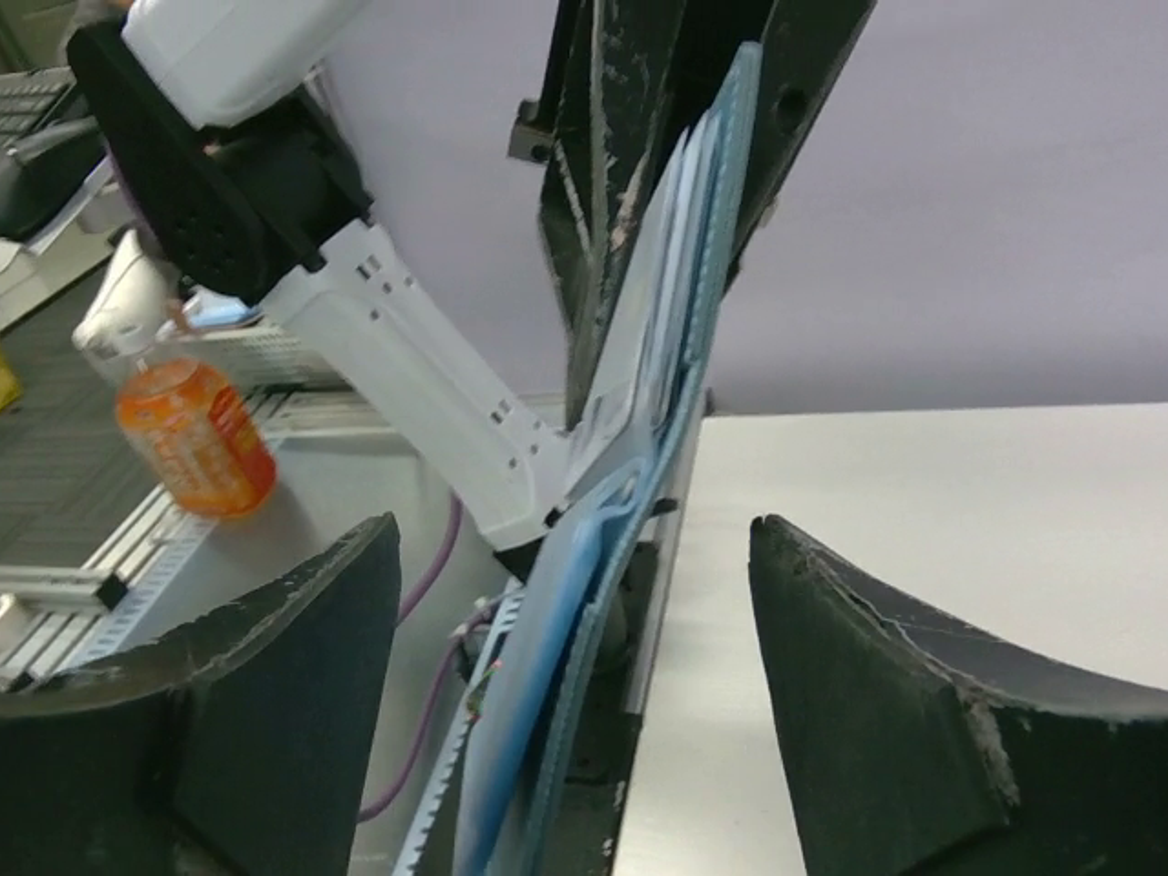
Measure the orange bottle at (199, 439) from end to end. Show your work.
True span ≈ 17.3 cm
Endpoints: (141, 358), (251, 510)
Span in pixels = sqrt((251 - 141)^2 + (510 - 358)^2) = 188 px
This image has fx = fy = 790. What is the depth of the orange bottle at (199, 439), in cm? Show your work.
Distance from the camera = focal length * true span / span in pixels = 790 * 17.3 / 188 = 72.7 cm
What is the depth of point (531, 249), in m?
0.729
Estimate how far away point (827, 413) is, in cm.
71.1
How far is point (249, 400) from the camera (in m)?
0.956
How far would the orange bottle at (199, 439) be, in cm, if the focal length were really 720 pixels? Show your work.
Distance from the camera = focal length * true span / span in pixels = 720 * 17.3 / 188 = 66.3 cm
